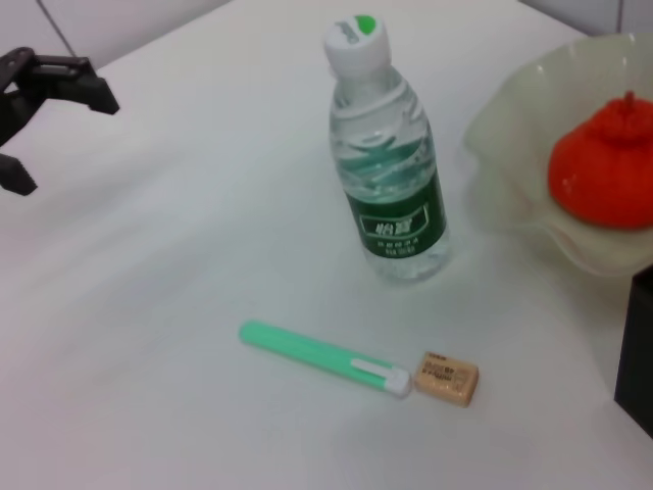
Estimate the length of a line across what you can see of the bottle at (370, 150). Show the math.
Real size ≈ 5.8 cm
Edge pixels: (332, 159), (432, 138)
Size in the image = √((432 − 332)² + (159 − 138)²) = 102 px
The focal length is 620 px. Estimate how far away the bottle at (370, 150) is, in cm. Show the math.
Depth = focal length × real size / size in the image = 620 × 5.8 / 102 = 35.3 cm
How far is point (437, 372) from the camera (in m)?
0.36
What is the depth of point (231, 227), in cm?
50.7
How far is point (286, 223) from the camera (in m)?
0.49
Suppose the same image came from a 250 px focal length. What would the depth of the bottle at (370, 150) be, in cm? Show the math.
Depth = focal length × real size / size in the image = 250 × 5.8 / 102 = 14.2 cm
